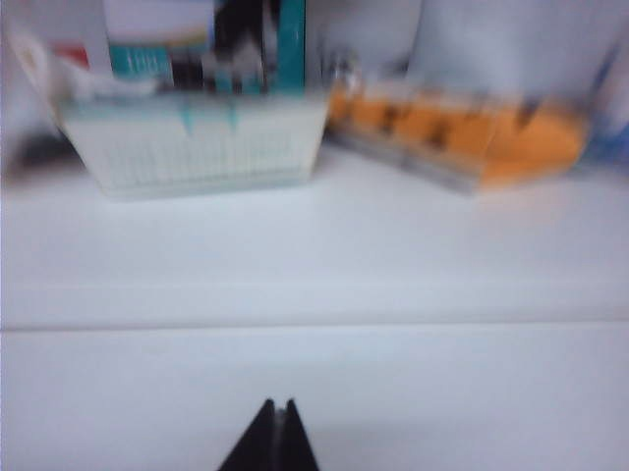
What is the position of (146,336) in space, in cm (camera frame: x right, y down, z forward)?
(-6.5, 3.7, 16.5)

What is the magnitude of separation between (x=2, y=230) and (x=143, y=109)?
7.9 cm

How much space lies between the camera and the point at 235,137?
22.9 cm

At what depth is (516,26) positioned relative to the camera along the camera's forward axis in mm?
415

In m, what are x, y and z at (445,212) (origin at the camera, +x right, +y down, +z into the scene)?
(0.056, -0.011, 0.205)

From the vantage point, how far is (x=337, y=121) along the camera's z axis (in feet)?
1.026

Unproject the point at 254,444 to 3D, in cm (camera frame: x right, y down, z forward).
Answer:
(-1.3, 3.8, 8.1)

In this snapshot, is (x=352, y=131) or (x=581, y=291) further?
(x=352, y=131)

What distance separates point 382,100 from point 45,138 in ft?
0.628

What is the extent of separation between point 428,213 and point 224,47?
0.331 m

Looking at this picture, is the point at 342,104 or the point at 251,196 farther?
the point at 342,104

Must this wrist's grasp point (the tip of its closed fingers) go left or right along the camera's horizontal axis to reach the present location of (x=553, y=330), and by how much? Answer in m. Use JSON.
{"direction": "right", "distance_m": 0.103}

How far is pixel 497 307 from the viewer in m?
0.176

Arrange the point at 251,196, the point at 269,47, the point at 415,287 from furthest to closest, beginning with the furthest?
the point at 269,47
the point at 251,196
the point at 415,287

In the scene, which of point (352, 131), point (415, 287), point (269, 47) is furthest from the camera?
point (269, 47)

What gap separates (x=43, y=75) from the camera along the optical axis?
0.684 ft

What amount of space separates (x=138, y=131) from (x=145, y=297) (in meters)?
0.091

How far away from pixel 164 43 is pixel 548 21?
417 mm

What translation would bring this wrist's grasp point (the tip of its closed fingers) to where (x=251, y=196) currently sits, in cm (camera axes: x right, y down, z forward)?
(-2.5, -5.7, 11.6)

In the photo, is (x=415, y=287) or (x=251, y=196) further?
(x=251, y=196)

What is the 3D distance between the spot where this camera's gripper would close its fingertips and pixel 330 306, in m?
0.075

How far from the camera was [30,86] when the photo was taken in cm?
22.2

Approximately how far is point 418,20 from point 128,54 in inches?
13.85

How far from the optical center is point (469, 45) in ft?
1.433

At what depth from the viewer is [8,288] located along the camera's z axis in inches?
6.02

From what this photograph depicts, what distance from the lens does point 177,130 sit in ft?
0.710
